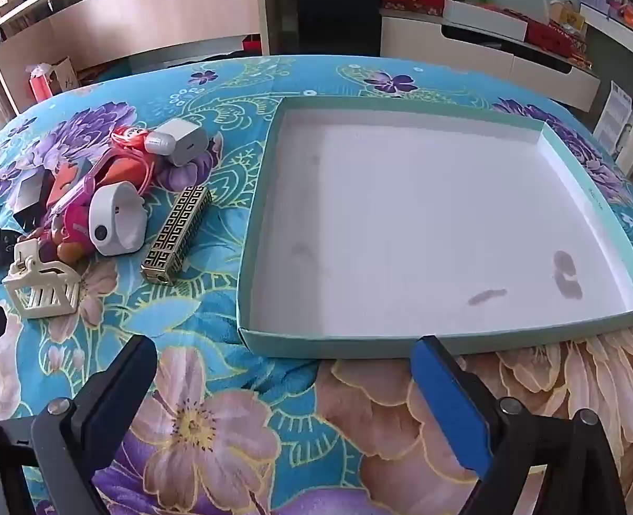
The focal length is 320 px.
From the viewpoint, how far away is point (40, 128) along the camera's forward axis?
0.335 meters

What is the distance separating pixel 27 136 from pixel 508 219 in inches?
24.90

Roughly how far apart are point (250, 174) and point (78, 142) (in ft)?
0.833

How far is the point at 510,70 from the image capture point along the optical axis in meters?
1.104

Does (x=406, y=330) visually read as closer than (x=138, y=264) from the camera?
Yes

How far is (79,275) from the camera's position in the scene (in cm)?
17.7

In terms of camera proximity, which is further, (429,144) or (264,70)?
(264,70)

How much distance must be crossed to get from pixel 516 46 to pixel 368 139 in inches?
56.71

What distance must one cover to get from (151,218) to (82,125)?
0.259 m

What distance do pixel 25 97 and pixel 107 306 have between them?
5.162 feet

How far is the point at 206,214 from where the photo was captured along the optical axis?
0.224 m

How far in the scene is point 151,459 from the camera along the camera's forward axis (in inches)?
4.74

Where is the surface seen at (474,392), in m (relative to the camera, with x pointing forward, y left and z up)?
(0.074, -0.044, -0.036)

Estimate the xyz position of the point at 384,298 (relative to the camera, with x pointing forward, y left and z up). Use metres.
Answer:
(0.180, -0.039, -0.023)

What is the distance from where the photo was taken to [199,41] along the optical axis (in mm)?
1291

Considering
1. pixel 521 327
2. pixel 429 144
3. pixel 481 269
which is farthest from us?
pixel 429 144

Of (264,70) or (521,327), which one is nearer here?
(521,327)

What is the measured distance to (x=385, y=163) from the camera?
0.832 ft

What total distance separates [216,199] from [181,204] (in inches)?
1.23

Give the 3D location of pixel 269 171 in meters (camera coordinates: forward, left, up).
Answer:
(0.228, 0.034, 0.063)

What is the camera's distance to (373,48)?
109.2 cm

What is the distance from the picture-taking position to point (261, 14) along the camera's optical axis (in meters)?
0.773

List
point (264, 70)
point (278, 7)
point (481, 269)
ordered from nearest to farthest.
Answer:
point (481, 269), point (264, 70), point (278, 7)
